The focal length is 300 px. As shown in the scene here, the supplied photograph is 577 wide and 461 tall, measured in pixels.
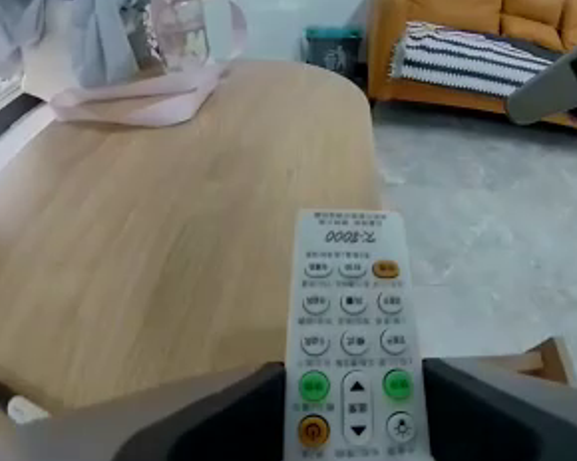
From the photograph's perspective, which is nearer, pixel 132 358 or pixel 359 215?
pixel 359 215

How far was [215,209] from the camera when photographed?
0.865ft

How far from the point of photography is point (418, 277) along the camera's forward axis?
70.6 centimetres

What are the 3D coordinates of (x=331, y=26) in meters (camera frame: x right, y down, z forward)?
(0.187, -1.062, 1.367)

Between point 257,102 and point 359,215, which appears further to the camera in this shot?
point 257,102

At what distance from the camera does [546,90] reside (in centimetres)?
13.4

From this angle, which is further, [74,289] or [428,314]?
[428,314]

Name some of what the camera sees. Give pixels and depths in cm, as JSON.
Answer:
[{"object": "white remote control", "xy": [357, 380], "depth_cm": 8.6}]

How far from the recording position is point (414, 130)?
3.856ft

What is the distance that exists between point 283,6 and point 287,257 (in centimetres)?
163.7

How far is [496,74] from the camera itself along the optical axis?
86.1cm

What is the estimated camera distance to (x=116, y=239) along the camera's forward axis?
24.9 cm

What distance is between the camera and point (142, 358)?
0.180 meters

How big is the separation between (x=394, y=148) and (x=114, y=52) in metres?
0.954

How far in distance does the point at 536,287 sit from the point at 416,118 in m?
0.920

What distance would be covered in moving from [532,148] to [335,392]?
1507mm

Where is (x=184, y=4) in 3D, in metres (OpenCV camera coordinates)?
(-0.168, -0.329, 0.382)

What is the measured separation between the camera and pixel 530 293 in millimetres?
627
